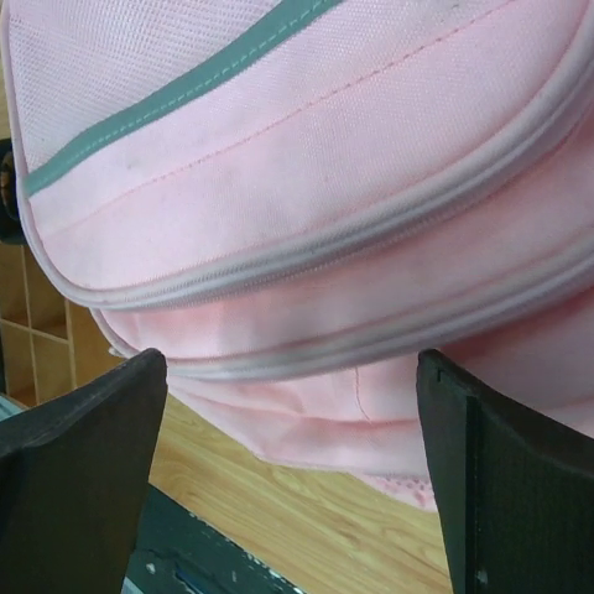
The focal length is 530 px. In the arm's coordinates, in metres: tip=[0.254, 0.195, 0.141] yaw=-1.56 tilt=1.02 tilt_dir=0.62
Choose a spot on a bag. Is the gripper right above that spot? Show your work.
Bag: pixel (511, 182)
Where the gripper would land: (292, 363)
Offset right in the picture ~ 0.056 m
Offset up in the picture ~ 0.047 m
Picture right, in the arm's axes = (cos(yaw), sin(yaw)) = (cos(-1.56), sin(-1.56)) = (0.011, -1.000)
Picture up, in the arm's axes = (-sin(yaw), cos(yaw)) = (1.000, 0.011)
Move = offset right * picture right + offset up * picture up = 0.056 * (0.011, -1.000) + 0.047 * (1.000, 0.011) = (0.048, -0.055) m
New position = tip + move = (0.254, 0.195) + (0.048, -0.055) = (0.302, 0.140) m
Distance to move = sqrt(0.048**2 + (-0.055)**2) = 0.073 m
Lined up (within 0.02 m)? 0.073 >= 0.02, so no
